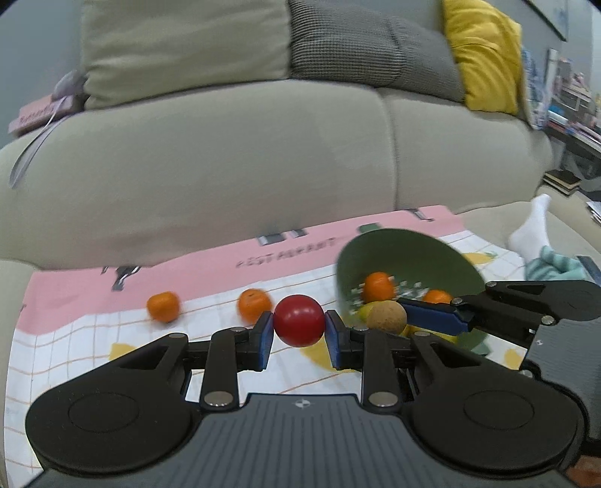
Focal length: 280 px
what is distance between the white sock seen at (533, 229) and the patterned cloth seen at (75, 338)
86.2 cm
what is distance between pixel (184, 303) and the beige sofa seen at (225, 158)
24.3 cm
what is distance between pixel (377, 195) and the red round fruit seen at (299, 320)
46.9 cm
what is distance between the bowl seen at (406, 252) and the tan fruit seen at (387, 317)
23.5 cm
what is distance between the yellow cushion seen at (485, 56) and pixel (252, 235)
81.3 cm
